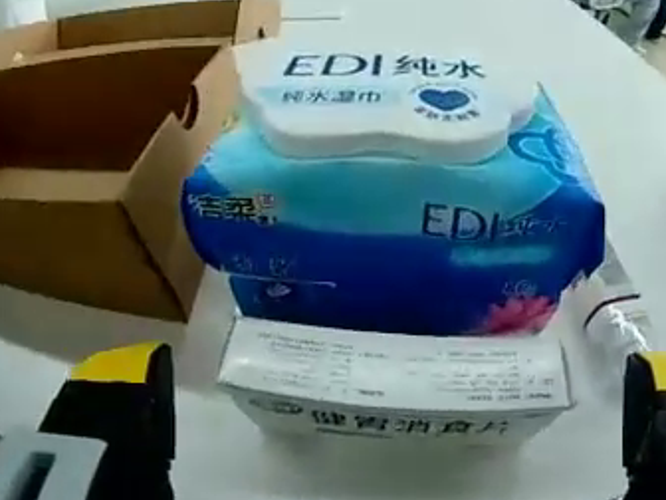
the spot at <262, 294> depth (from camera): 162 mm
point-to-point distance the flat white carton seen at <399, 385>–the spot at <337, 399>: 20 mm
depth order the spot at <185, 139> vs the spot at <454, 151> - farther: the spot at <185, 139>
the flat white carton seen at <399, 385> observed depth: 128 mm
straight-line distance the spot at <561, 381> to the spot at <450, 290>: 51 mm
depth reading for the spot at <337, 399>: 127 mm
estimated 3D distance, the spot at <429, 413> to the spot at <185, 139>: 170 mm
